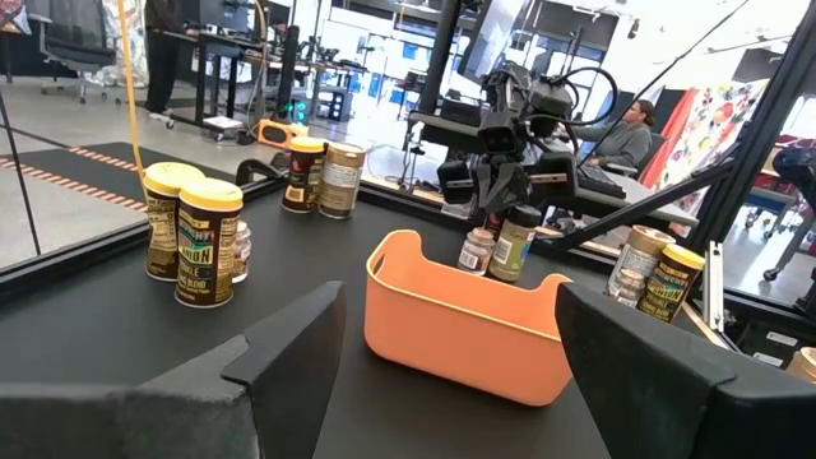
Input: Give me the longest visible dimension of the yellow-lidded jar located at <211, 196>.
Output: Maybe 11.6 centimeters.
